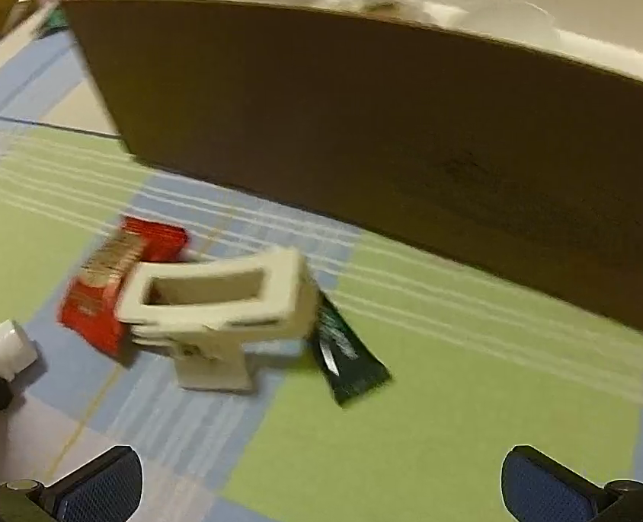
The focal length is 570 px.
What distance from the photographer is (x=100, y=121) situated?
38.7 cm

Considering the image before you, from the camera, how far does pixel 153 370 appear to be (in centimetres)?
24.5

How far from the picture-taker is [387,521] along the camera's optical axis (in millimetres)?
190

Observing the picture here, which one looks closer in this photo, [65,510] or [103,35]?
[65,510]

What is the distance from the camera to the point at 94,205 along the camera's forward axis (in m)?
0.33

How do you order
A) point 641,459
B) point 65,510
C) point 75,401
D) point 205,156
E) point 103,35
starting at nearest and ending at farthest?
point 65,510, point 641,459, point 75,401, point 103,35, point 205,156

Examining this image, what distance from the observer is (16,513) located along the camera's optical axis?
0.07m

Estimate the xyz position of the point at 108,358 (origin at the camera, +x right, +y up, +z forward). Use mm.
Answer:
(-101, -45, 253)

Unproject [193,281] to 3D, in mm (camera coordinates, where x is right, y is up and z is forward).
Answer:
(-54, -8, 236)

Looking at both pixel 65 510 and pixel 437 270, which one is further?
pixel 437 270

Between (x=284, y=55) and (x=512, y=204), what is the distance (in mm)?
107

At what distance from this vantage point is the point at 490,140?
197mm

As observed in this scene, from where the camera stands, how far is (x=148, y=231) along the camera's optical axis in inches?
10.64

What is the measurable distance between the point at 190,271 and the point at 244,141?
0.08 meters

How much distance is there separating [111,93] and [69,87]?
0.537 feet

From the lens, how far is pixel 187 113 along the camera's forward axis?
283 millimetres

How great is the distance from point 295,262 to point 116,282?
88mm

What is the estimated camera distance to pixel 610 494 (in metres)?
0.09

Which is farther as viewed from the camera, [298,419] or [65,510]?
[298,419]

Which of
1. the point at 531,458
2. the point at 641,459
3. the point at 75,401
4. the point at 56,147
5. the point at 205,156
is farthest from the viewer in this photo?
the point at 56,147

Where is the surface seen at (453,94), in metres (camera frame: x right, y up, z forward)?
(0.046, 0.059, 0.191)

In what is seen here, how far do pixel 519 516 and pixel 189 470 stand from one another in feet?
0.46
